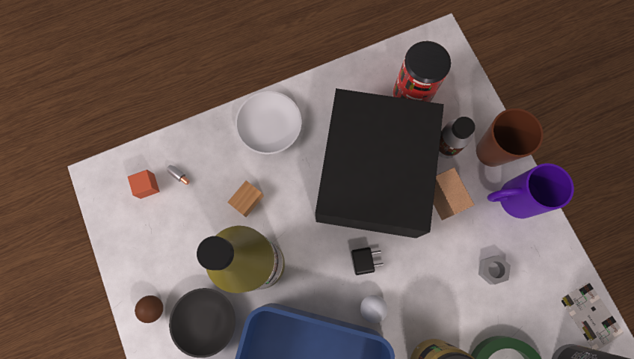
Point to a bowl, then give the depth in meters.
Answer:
(268, 123), 0.727 meters

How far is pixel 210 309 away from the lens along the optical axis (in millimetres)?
662

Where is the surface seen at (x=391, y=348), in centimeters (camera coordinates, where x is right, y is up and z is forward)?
(9.7, -22.1, 57.0)

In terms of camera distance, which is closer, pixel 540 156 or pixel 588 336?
pixel 588 336

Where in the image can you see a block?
(245, 198)

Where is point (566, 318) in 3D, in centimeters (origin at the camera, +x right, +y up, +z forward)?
(37.5, -20.9, 65.6)

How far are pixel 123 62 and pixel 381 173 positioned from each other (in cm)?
141.9

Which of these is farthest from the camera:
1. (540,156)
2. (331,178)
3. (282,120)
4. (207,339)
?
(540,156)

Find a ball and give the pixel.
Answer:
(374, 309)

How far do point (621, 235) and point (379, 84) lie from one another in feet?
4.146

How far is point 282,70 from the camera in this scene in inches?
65.33

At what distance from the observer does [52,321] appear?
4.813 feet

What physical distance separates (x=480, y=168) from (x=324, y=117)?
0.268m

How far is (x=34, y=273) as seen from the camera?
150.3 cm

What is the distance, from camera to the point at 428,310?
66.2 centimetres

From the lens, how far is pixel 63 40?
1.700 m

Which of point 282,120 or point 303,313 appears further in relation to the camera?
point 282,120

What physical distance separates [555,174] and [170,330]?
0.601m

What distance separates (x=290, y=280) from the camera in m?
0.674

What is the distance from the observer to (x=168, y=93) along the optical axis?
5.395 feet
